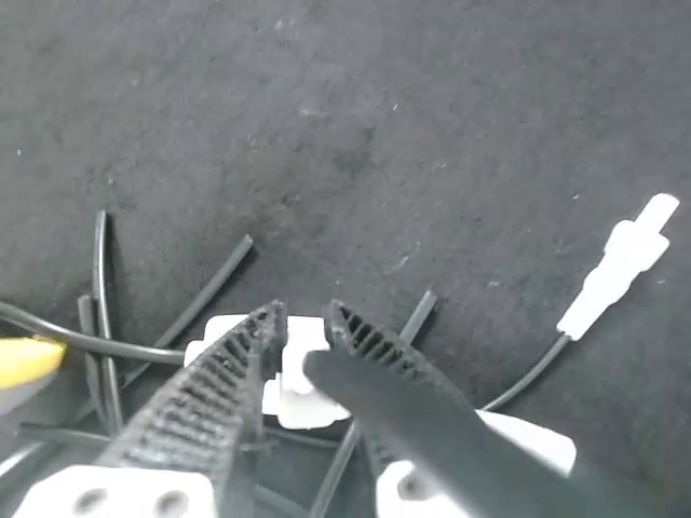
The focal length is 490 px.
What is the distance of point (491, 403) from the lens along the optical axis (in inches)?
6.19

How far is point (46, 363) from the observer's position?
154 millimetres

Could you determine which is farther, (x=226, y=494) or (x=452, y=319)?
(x=452, y=319)

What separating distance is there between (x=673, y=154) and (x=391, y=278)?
11.0cm

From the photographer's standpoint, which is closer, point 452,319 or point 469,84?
point 452,319

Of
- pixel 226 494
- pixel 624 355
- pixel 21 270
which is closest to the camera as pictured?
pixel 226 494

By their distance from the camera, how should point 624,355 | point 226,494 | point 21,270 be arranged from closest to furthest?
point 226,494, point 624,355, point 21,270

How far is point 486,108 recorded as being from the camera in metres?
0.186

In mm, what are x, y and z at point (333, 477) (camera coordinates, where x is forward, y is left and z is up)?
(156, 2, -72)

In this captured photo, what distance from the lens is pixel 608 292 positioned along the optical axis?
163 mm

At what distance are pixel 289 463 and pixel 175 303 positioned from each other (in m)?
0.068

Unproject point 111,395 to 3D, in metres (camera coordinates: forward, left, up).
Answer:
(0.170, 0.079, -0.050)

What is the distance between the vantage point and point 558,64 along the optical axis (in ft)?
0.616

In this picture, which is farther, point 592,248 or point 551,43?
point 551,43

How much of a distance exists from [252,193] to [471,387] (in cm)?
10.4

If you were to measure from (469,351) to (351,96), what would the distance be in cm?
10.6

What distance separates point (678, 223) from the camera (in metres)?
0.168

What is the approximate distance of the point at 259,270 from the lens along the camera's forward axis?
177 mm

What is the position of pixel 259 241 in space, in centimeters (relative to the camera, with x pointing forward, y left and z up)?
(18.0, 2.9, 0.4)

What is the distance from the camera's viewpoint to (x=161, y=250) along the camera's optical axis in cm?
18.3

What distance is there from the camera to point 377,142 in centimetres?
18.6

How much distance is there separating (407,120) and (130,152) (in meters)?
0.110

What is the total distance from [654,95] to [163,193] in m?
0.187
